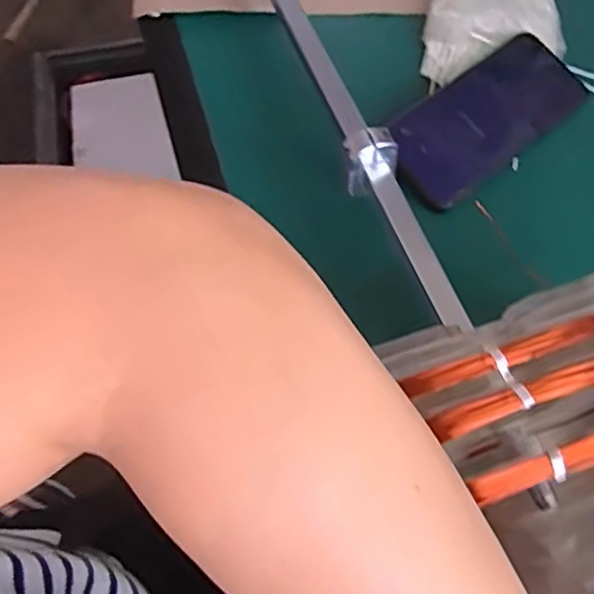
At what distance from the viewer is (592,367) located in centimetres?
28.8

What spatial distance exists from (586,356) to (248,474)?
0.664 feet

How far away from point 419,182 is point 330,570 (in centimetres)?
34.8

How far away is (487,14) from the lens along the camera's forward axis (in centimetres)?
50.1

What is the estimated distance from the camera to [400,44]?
1.720 feet

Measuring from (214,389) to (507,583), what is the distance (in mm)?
91

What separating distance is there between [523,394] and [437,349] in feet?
0.145

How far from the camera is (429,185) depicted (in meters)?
0.451

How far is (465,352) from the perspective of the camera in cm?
29.1

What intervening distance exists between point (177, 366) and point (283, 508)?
41mm

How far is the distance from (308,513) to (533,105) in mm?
410

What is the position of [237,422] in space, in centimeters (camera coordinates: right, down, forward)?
(-1.3, 2.9, 14.9)

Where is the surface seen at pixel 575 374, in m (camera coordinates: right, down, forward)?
(0.131, 0.036, 0.286)

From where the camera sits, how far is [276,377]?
151 mm

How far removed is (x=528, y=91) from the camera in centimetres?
47.0

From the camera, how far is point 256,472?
0.492 ft

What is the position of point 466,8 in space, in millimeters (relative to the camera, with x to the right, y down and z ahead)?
(140, -234, 505)

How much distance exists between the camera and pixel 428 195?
17.71 inches
